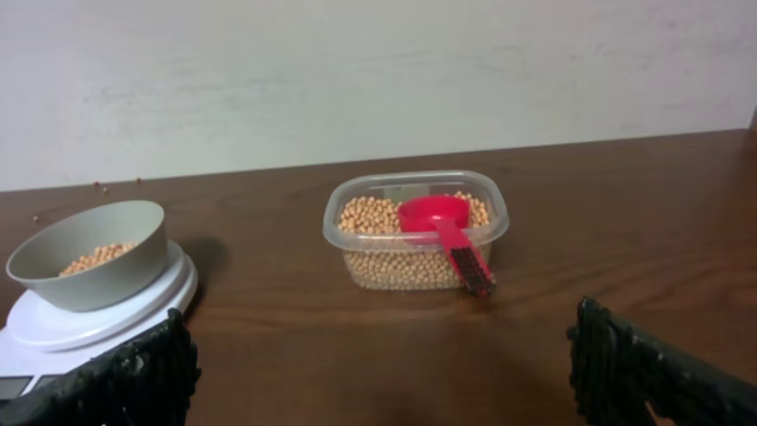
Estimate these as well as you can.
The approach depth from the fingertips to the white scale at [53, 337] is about 15.6cm.
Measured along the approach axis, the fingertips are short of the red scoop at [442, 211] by 24.9cm.
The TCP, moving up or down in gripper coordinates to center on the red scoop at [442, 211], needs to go 7.6cm down.
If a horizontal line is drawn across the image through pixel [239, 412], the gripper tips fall above it.
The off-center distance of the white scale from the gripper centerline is 25.3cm left.
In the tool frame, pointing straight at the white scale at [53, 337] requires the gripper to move down.
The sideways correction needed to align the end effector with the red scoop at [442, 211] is 6.1cm right.
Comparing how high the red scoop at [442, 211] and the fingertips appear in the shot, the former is higher.
